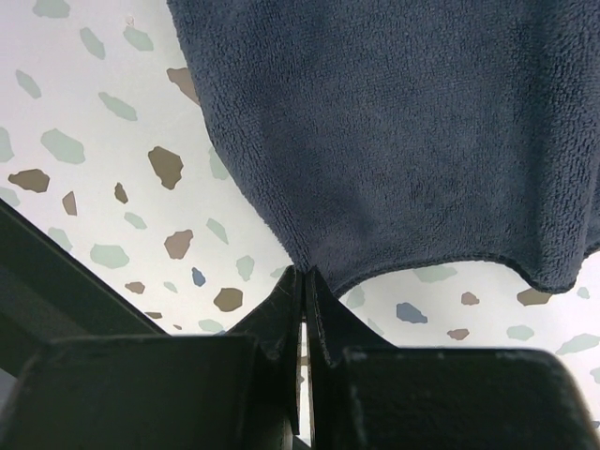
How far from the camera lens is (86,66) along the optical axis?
0.145 m

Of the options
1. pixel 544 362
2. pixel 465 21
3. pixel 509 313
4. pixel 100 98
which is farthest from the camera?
pixel 509 313

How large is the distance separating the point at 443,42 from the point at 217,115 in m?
0.087

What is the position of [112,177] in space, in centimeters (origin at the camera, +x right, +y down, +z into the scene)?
(-9.0, -2.4, 16.9)

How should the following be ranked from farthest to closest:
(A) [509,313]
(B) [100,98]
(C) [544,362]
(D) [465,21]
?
(A) [509,313]
(B) [100,98]
(D) [465,21]
(C) [544,362]

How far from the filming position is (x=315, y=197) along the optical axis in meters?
0.156

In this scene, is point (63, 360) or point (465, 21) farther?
point (465, 21)

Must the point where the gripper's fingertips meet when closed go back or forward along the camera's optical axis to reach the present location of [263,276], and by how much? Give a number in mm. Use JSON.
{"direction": "forward", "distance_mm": 40}

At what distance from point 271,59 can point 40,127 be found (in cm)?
10.8

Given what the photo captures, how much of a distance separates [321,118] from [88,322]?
0.588 feet

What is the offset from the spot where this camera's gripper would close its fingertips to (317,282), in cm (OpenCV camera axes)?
(0.5, -0.1, -2.8)

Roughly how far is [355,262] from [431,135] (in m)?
0.064

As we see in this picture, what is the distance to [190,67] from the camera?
13.3 centimetres

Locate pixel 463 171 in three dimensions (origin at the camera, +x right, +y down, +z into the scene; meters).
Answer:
(0.066, -0.025, 0.155)

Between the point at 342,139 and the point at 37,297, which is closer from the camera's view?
the point at 342,139

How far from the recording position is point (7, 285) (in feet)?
0.667

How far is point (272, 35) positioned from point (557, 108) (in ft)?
0.344

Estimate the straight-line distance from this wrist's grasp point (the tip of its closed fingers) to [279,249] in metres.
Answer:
0.035

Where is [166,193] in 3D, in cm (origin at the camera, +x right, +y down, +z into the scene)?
(-6.5, -1.7, 17.0)

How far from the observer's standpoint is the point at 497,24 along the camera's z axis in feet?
0.421

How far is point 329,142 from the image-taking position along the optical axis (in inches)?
5.94

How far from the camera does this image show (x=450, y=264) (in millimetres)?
177

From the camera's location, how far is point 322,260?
164mm

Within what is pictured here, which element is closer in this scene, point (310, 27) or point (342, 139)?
point (310, 27)

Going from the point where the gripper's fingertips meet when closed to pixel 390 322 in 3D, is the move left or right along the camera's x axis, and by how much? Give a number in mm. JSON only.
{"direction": "right", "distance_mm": 46}

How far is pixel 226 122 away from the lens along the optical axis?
0.138m

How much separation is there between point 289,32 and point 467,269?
0.131 metres
